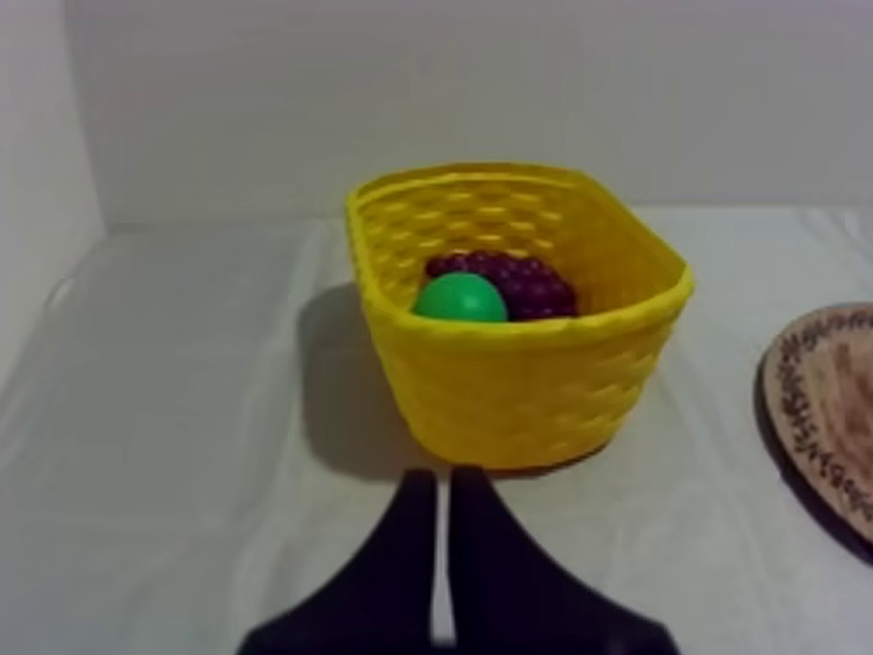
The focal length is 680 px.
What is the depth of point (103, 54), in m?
0.634
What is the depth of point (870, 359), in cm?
45.9
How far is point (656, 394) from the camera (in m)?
0.451
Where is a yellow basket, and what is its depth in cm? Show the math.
Location: (513, 392)
Endpoints: (369, 330), (690, 294)
Apparent size = √((690 − 369)² + (330 − 294)²) = 323 px
Real size ≈ 17.7 cm
Distance = focal length × real size / apparent size = 680 × 17.7 / 323 = 37.3 cm
